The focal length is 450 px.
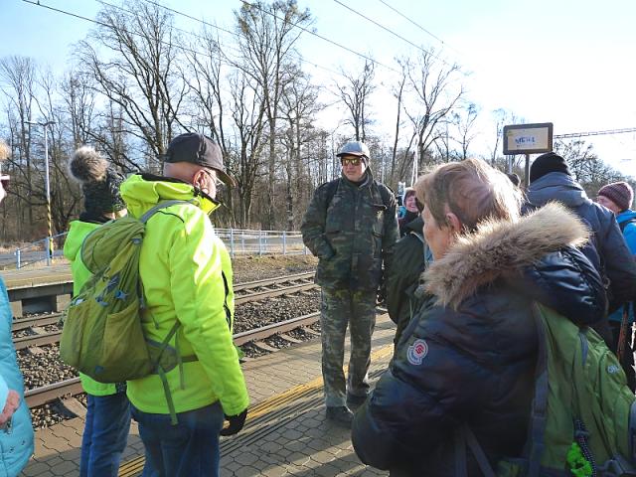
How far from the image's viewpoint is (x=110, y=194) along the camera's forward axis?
3172 mm

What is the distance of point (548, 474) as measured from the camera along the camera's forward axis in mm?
1232

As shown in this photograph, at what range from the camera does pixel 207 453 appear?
2.11m

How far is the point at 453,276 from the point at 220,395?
1225mm

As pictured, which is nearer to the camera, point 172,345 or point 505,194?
point 505,194

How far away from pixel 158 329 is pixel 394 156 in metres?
43.1

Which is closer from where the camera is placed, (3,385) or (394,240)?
(3,385)

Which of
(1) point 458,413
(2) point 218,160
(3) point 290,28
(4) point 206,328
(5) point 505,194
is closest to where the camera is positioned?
(1) point 458,413

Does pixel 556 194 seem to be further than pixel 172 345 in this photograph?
Yes

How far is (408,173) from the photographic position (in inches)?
1834

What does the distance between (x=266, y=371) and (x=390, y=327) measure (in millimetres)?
2652

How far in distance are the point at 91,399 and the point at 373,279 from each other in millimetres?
2368

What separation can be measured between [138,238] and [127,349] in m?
0.47

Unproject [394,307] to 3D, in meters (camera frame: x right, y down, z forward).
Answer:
(0.53, 0.48, 3.16)

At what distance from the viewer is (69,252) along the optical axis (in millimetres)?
3029

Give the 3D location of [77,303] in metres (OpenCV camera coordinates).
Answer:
(-1.08, 0.29, 2.04)

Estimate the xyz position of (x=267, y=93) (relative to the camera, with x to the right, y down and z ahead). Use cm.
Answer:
(-369, -1064, 3347)

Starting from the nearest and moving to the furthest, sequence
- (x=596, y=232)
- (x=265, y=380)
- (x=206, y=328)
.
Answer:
(x=206, y=328) < (x=596, y=232) < (x=265, y=380)

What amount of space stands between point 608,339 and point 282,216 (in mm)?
45503

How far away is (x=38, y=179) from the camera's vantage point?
42000mm

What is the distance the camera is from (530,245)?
1.30 m

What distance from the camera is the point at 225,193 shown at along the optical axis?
1524 inches

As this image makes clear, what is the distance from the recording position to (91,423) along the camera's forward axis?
277 centimetres
